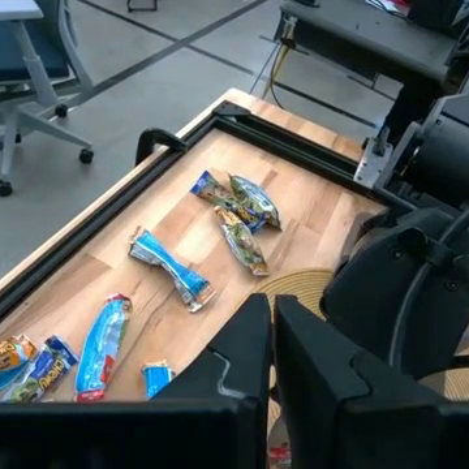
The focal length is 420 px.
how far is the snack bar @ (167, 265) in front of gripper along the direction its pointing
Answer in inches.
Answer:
15.1
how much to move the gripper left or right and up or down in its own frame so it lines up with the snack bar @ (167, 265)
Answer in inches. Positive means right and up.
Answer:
(-3.6, -6.1)
